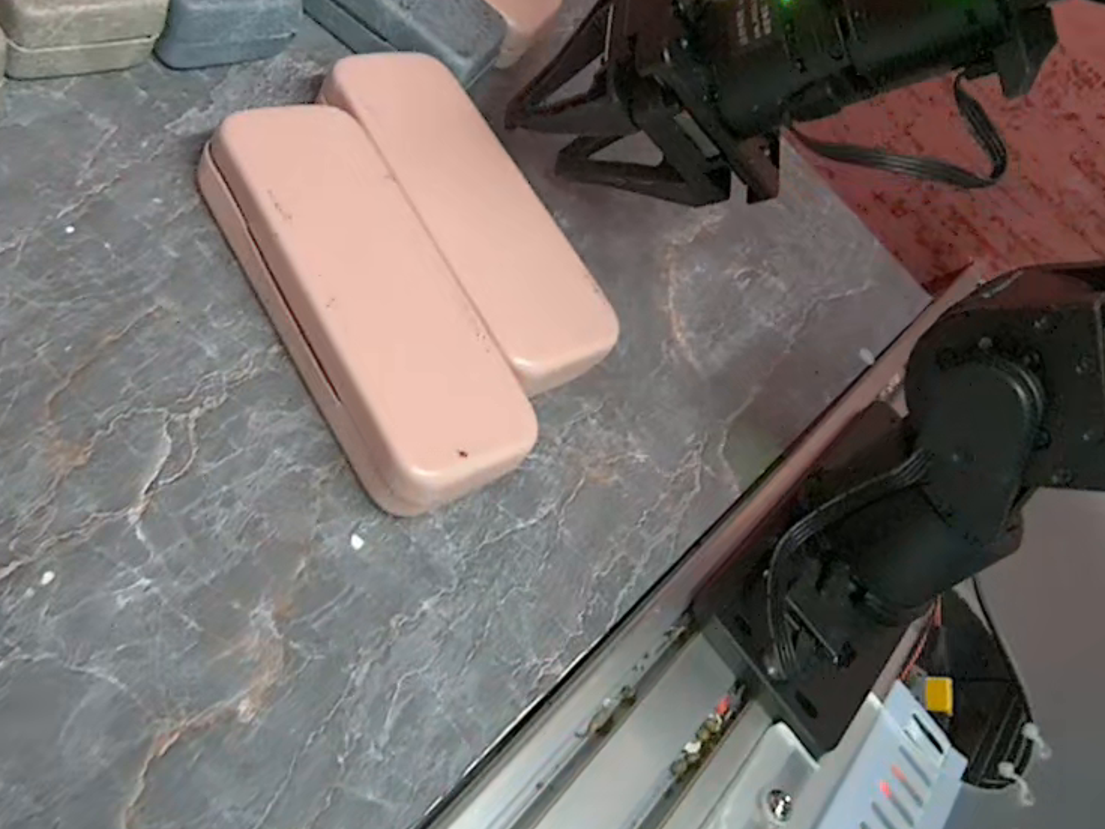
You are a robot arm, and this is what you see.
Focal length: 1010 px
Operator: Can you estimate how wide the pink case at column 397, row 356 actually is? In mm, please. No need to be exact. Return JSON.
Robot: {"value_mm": 71}
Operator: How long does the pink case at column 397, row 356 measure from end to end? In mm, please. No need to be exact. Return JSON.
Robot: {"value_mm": 164}
